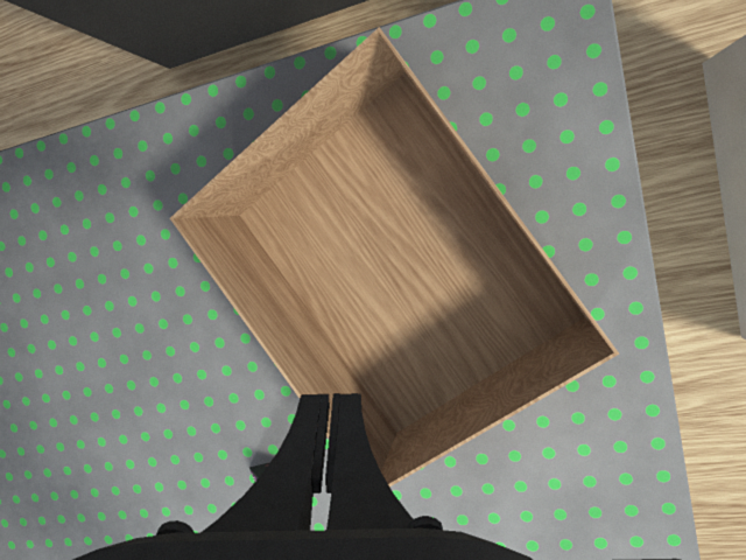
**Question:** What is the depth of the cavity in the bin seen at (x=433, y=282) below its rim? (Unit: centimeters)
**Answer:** 10.0

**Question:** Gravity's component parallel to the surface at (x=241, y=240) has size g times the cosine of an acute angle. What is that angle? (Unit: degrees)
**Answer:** 0

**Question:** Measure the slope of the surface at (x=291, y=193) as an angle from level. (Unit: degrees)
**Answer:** 0

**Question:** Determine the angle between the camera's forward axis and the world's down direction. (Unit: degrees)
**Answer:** 16

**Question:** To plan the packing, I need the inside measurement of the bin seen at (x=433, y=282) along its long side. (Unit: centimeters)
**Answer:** 24.8

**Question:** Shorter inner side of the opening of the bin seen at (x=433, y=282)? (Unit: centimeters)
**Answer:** 19.4

